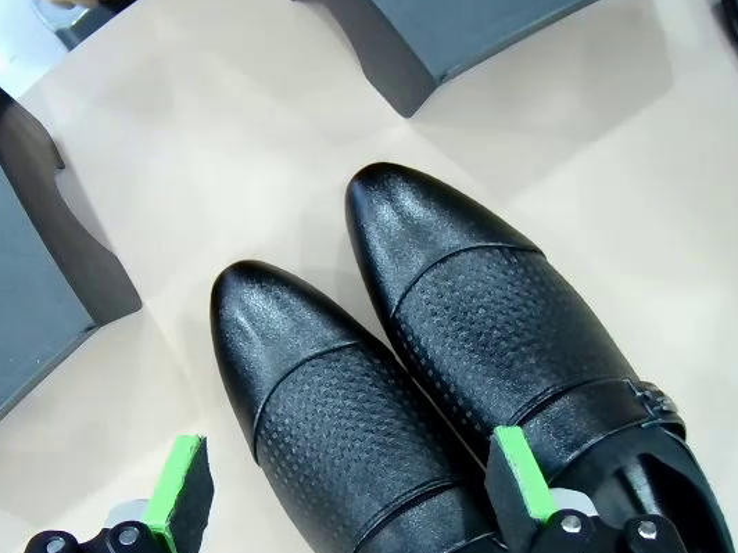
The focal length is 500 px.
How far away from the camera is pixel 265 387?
21.1cm

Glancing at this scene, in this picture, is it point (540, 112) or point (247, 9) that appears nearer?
point (540, 112)

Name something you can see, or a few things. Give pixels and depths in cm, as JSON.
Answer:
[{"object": "shoes", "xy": [396, 366], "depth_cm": 21.4}]

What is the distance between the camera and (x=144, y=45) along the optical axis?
303 millimetres

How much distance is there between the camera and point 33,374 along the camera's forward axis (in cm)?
20.3

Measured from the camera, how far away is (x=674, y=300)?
0.247 metres

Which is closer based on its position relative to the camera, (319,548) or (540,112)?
(319,548)

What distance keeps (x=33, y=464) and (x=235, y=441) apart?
5.81 inches

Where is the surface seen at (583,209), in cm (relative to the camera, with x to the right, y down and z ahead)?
(11.8, -3.8, 25.9)

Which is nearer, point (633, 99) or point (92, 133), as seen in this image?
point (633, 99)

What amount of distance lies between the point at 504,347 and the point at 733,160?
22.1 centimetres

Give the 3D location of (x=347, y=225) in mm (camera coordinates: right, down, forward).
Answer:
(-10, -25, 247)

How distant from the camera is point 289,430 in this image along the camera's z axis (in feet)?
0.655

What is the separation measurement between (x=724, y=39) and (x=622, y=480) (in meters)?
0.328

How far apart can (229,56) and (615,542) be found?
31.9cm

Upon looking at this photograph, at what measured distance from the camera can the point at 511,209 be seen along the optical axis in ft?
0.861

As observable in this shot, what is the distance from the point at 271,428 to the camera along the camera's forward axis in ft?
0.673

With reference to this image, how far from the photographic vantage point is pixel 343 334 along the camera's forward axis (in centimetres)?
21.7
